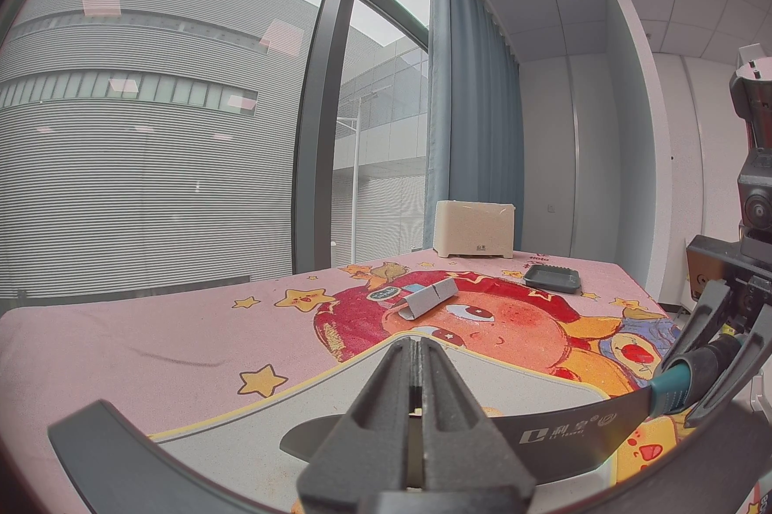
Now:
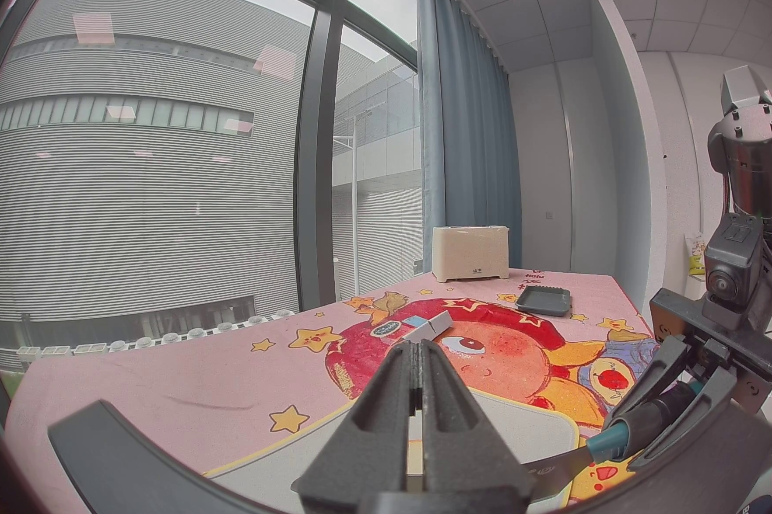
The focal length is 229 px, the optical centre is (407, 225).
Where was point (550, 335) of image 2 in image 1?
[563, 309]
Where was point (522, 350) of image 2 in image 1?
[535, 321]
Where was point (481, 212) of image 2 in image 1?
[484, 198]
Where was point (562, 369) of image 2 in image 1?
[581, 341]
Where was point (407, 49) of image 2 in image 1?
[418, 28]
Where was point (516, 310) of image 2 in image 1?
[523, 284]
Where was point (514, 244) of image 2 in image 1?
[517, 229]
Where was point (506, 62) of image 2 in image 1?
[517, 52]
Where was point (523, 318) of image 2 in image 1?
[532, 292]
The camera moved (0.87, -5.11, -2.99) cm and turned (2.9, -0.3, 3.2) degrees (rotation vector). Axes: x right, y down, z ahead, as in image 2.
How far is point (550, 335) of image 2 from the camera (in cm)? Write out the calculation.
Same point in image 1: (563, 309)
Lens distortion: too large to triangulate
Depth by eye ~ 30.5 cm
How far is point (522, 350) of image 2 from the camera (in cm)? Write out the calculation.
Same point in image 1: (535, 321)
Lens distortion: too large to triangulate
Depth by eye ~ 27.7 cm
